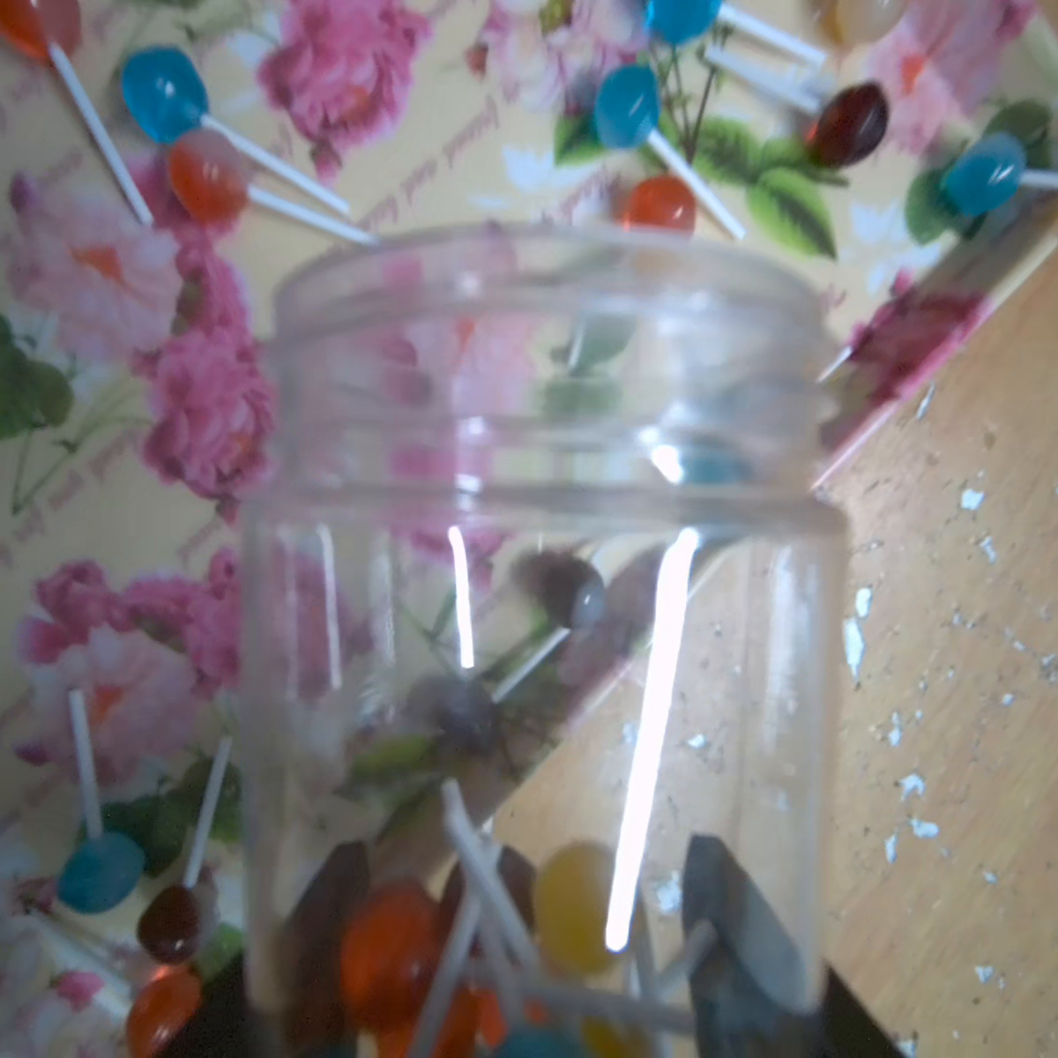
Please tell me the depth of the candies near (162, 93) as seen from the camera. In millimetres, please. 111 millimetres
